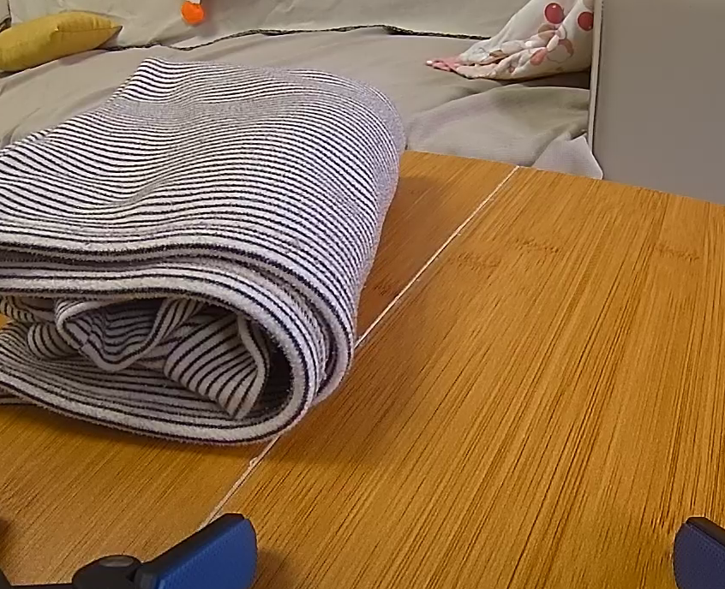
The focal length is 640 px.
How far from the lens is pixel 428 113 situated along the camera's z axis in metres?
0.689

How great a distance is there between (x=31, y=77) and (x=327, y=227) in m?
1.506

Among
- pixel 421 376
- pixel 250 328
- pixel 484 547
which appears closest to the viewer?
pixel 484 547

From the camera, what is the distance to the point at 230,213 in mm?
177

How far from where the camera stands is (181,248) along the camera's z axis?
0.166 meters

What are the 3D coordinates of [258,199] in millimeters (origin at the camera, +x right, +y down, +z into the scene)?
(-31, -28, 184)

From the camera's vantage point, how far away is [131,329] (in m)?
0.176

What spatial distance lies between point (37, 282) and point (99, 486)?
62 mm

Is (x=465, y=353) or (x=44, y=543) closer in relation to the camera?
(x=44, y=543)

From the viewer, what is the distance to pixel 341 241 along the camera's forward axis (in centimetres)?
18.5

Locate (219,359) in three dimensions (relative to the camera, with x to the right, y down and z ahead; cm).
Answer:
(-3.9, 1.7, 17.2)

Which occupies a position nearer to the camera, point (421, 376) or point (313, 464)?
point (313, 464)

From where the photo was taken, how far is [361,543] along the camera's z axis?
5.80 inches

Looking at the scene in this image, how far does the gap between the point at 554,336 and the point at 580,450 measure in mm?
54

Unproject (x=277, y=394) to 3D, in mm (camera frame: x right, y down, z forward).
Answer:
(-23, 27, 171)

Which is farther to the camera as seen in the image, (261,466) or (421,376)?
(421,376)

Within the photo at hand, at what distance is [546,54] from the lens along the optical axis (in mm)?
714

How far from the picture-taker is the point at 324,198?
19.6 cm

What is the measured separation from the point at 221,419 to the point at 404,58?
0.862 meters

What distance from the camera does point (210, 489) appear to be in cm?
16.7

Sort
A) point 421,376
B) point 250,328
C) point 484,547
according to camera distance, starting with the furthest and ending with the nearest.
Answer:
point 421,376 > point 250,328 > point 484,547

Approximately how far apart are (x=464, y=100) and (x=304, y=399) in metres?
0.613

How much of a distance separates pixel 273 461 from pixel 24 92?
55.16 inches
